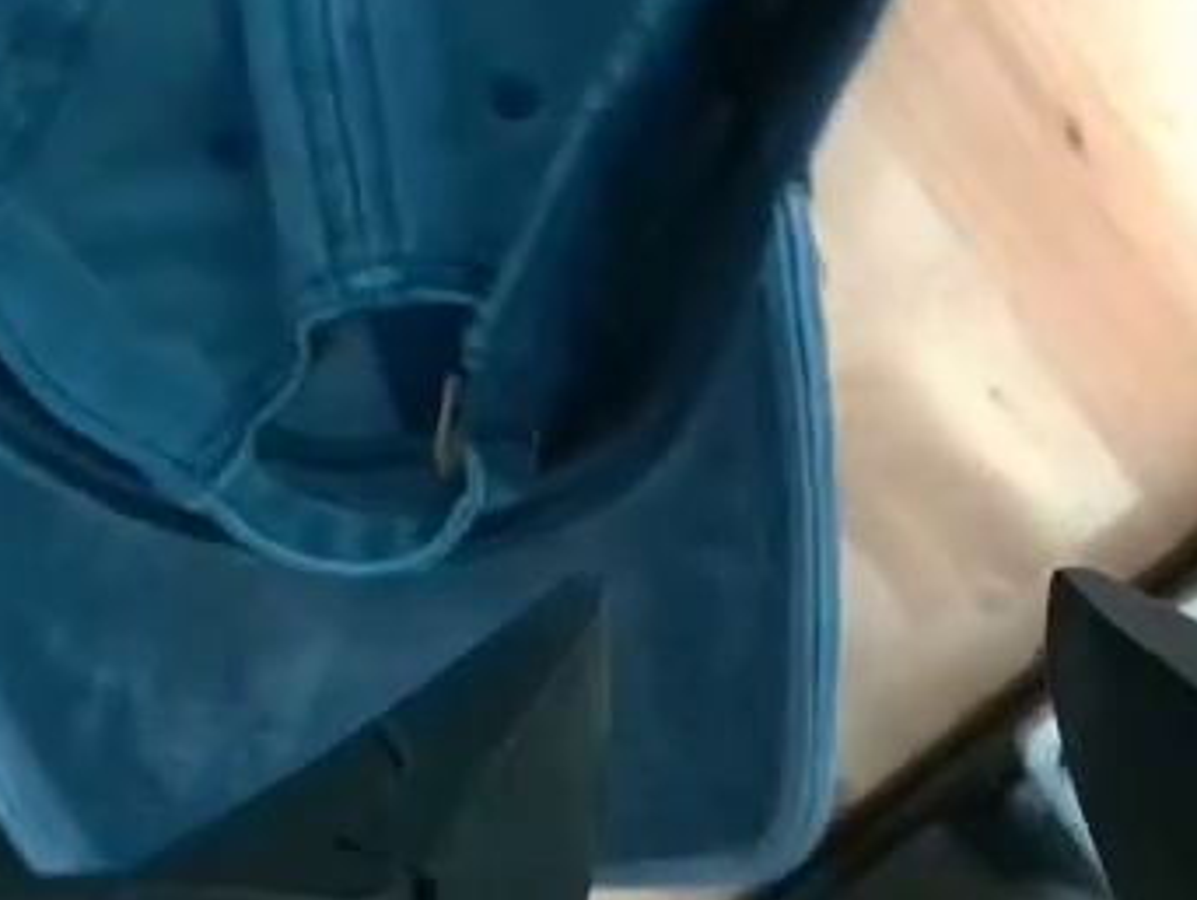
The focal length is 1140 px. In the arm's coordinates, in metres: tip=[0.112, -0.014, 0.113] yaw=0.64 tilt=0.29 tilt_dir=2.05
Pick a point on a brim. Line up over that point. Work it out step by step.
Brim: at (141, 660)
Where the gripper would land: (765, 479)
Offset right in the image ~ -0.118 m
Offset up in the image ~ -0.032 m
Image right, in the arm's axes = (cos(yaw), sin(yaw)) = (cos(0.64), sin(0.64)) = (0.802, 0.597)
Image up, in the arm's axes = (-sin(yaw), cos(yaw)) = (-0.597, 0.802)
Move = offset right * image right + offset up * image up = -0.118 * (0.802, 0.597) + (-0.032) * (-0.597, 0.802) = (-0.076, -0.096) m
Target = tip + move = (0.112, -0.014) + (-0.076, -0.096) = (0.036, -0.110) m
Distance to move = sqrt((-0.076)**2 + (-0.096)**2) = 0.122 m
Already lined up (within 0.02 m)? 0.122 >= 0.02, so no
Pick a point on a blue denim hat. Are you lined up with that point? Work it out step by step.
Blue denim hat: at (306, 92)
Where the gripper would land: (765, 479)
Offset right in the image ~ -0.084 m
Offset up in the image ~ 0.073 m
Image right, in the arm's axes = (cos(yaw), sin(yaw)) = (cos(0.64), sin(0.64)) = (0.802, 0.597)
Image up, in the arm's axes = (-sin(yaw), cos(yaw)) = (-0.597, 0.802)
Move = offset right * image right + offset up * image up = -0.084 * (0.802, 0.597) + 0.073 * (-0.597, 0.802) = (-0.111, 0.008) m
Target = tip + move = (0.112, -0.014) + (-0.111, 0.008) = (0.001, -0.006) m
Distance to move = sqrt((-0.111)**2 + 0.008**2) = 0.111 m
Lined up (within 0.02 m)? 0.111 >= 0.02, so no
